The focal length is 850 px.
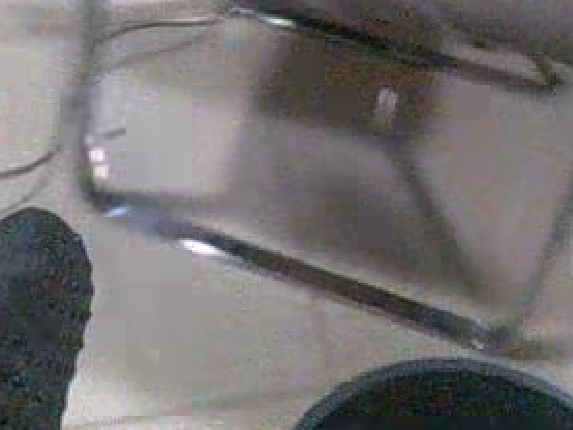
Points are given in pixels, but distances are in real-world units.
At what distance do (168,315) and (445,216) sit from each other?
29.6 centimetres

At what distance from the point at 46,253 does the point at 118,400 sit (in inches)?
27.08

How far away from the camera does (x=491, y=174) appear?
89.6 cm

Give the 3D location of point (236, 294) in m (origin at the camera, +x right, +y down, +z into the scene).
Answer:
(-0.047, 0.075, 0.807)

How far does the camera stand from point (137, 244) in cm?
83.0

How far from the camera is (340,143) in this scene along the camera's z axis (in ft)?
2.995

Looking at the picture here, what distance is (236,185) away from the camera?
0.880 metres

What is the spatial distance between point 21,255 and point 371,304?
2.410ft

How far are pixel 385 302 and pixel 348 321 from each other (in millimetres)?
42

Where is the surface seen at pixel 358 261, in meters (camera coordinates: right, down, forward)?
(0.071, 0.046, 0.836)

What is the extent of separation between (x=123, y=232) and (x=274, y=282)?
158mm

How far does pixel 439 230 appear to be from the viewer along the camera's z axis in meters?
0.858

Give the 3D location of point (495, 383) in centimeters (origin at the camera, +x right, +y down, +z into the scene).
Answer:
(12.5, 10.1, 51.6)

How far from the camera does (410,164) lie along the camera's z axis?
90.0 cm

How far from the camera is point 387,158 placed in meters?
0.904

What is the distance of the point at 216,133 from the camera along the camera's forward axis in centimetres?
91.5

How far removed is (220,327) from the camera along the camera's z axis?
0.790 m

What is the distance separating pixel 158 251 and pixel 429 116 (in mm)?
334
